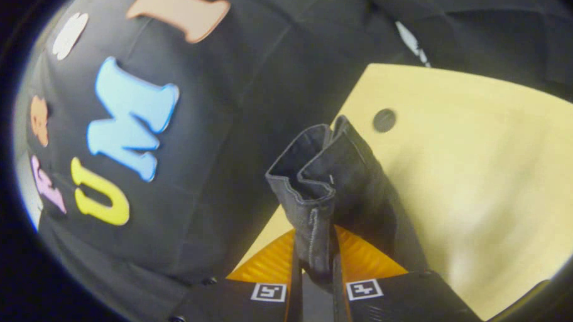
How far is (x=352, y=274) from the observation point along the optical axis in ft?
0.25

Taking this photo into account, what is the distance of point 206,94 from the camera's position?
478 millimetres

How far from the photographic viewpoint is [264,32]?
0.43 meters

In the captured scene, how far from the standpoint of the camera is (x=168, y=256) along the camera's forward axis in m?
0.69

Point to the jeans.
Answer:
(323, 179)

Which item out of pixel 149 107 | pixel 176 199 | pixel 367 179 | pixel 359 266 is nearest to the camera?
pixel 359 266

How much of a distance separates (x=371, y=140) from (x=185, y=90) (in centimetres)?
47.2

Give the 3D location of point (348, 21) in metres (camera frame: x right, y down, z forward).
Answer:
(0.180, -0.499, 0.470)

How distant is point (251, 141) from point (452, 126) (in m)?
0.51

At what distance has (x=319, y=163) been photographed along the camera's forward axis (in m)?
0.12

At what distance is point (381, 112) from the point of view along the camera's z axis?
0.36 meters

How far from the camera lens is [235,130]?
55.8cm

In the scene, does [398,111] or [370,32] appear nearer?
[398,111]

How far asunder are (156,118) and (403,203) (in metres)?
0.60

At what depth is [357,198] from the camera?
0.14m

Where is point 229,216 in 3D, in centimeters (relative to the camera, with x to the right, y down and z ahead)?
(-21.0, 23.1, 68.9)

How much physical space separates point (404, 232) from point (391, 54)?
28.03 inches

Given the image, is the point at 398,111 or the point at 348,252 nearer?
the point at 348,252
